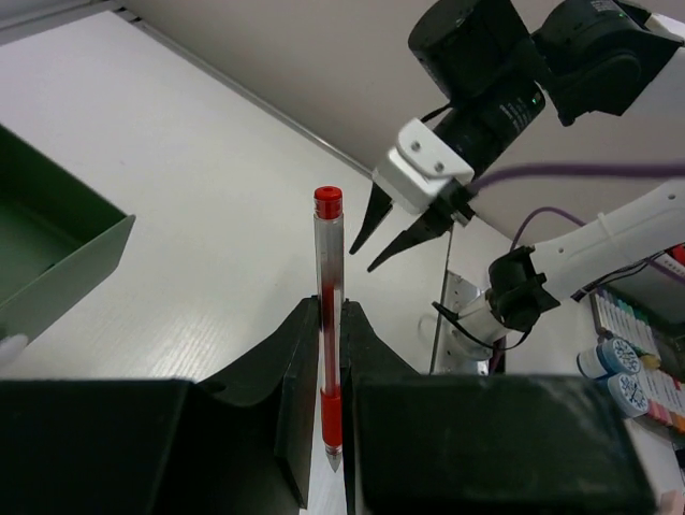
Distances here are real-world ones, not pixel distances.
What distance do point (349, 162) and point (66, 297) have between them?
591 mm

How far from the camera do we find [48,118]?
1.689 feet

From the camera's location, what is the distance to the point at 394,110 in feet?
2.529

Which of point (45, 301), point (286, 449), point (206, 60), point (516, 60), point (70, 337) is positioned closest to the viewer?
point (286, 449)

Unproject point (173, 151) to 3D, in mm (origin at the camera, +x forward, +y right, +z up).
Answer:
(583, -235, 147)

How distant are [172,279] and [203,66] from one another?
0.450 meters

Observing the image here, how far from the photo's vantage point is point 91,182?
0.493 m

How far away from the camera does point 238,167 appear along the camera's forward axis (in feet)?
2.051

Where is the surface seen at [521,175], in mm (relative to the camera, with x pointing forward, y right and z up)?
(772, 331, 151)

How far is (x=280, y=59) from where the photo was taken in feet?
2.503

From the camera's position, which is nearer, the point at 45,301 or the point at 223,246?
the point at 45,301

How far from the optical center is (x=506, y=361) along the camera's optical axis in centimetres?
65.1

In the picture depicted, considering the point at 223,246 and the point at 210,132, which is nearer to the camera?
the point at 223,246

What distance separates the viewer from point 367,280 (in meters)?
0.614

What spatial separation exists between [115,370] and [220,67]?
62.7 cm

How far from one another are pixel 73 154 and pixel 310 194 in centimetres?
31.9

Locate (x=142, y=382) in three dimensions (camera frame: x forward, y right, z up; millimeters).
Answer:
(34, -16, -10)

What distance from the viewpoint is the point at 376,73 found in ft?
2.409

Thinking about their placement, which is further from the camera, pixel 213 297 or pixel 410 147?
pixel 213 297

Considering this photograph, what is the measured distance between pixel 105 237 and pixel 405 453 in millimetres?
252

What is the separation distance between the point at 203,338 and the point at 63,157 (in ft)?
0.906

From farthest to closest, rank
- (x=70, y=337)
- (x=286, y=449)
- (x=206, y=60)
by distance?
1. (x=206, y=60)
2. (x=70, y=337)
3. (x=286, y=449)

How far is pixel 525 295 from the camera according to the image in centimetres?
50.9
